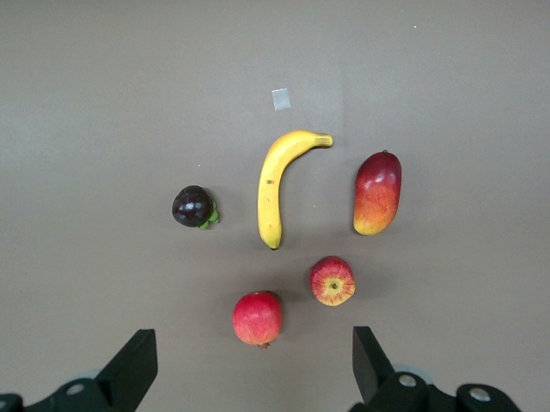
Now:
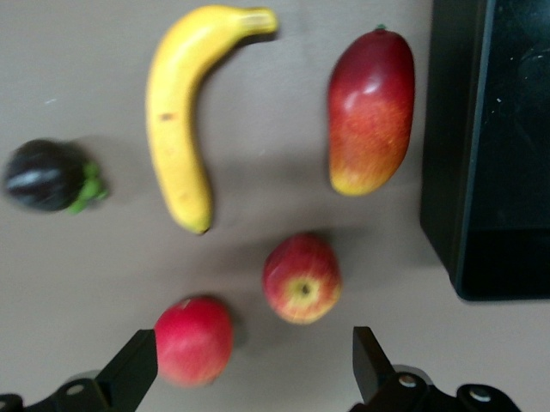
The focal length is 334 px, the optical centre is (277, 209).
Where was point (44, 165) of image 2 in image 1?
[196, 199]
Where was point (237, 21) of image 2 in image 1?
[314, 138]
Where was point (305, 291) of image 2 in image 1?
[334, 287]
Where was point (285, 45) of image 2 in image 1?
[334, 151]
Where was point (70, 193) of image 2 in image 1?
[205, 217]
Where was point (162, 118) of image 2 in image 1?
[268, 182]
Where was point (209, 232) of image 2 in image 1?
[277, 250]
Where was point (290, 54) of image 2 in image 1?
[337, 156]
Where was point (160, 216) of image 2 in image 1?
[247, 238]
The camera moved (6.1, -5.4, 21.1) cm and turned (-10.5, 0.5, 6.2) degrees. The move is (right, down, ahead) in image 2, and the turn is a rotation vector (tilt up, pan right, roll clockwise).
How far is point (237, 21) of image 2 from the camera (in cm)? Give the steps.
In image 1: (314, 138)
Lens distortion: small
Without the rotation = (314, 138) rotated by (10.5, -0.5, -6.2) degrees = (301, 67)
Shift in x = 301 − 237 = 64 px
Pixels from centre = 301 − 277 = 24 px
Depth = (focal length × move right − pixels from centre × move ahead) ÷ shift = (334 × 6.1 − 24 × 21.1) ÷ 64 = (2037.4 − 506.4) ÷ 64 = 1531 ÷ 64 = 23.9 cm
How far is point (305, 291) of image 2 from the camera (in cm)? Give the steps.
In image 1: (334, 287)
Lens distortion: small
Without the rotation = (334, 287) rotated by (10.5, -0.5, -6.2) degrees = (334, 218)
Shift in y = 218 − 291 = -73 px
Pixels from centre = 218 − 209 = 9 px
Depth = (focal length × move down − pixels from centre × move ahead) ÷ shift = (334 × (-5.4) − 9 × 21.1) ÷ (-73) = (-1803.6 − 189.9) ÷ (-73) = -1993.5 ÷ (-73) = 27.3 cm
